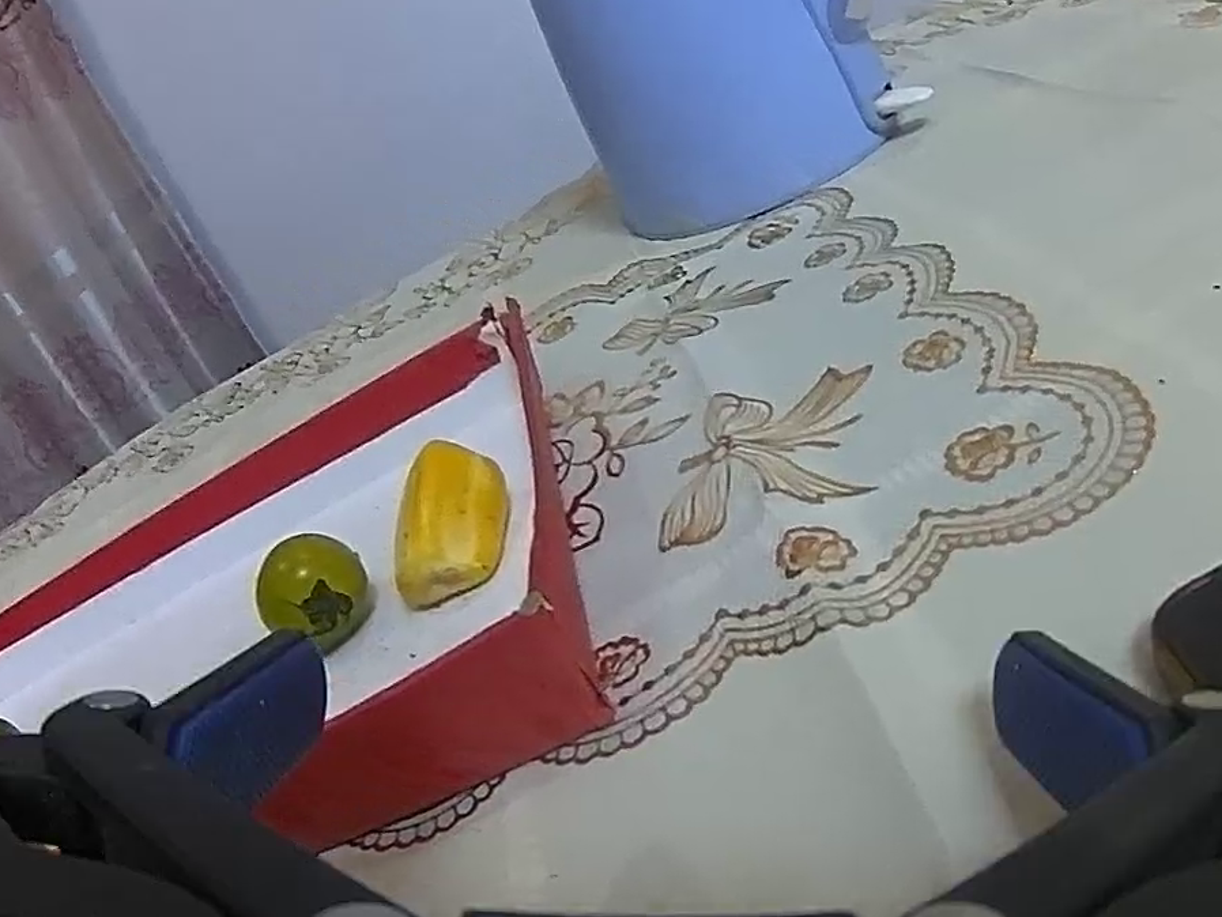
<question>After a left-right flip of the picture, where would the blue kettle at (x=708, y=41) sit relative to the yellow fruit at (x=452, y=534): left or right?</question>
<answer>left</answer>
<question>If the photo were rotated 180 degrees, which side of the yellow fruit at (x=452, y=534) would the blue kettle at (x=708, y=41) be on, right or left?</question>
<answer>left</answer>
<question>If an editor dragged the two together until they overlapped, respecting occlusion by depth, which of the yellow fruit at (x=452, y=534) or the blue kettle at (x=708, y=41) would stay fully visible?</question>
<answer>the yellow fruit</answer>
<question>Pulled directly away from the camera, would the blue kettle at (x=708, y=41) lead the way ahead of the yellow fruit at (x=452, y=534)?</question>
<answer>yes</answer>
